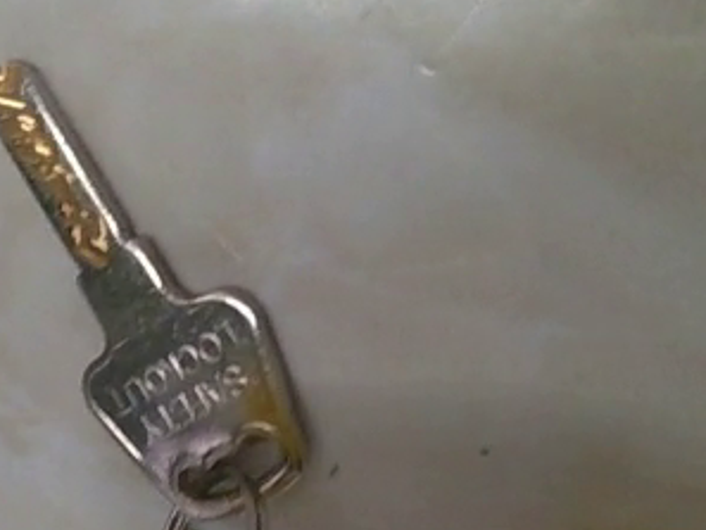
Q1. Please tell me the depth of point (276, 345) as seen from the camera. Report lengths in meters.
A1. 0.094 m

Q2. How far away from the viewer does point (51, 224) sit in meters?
A2. 0.100 m

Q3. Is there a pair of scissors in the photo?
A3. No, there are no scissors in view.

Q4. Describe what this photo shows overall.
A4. A silver metal key stamped with the words SAFETY LOCKOUT lies on a marbled, greyish-beige surface. Its blade has gold-coloured markings, and a metal ring passes through the hole in its head. The rest of the surface is mostly bare, with a few small dark specks.

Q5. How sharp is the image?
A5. Slightly soft and blurry.

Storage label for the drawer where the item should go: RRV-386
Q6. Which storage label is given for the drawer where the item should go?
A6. The storage label is RRV-386.

